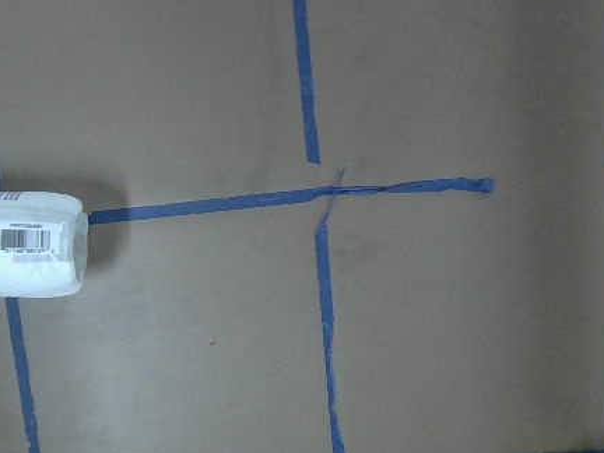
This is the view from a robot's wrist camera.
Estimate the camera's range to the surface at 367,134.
49.5 cm

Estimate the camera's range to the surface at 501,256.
51.1 cm

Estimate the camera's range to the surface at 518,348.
52.1 cm

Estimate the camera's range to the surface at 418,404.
52.4 cm

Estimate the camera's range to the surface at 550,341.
52.1 cm

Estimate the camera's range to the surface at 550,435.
53.1 cm

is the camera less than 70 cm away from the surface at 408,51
yes

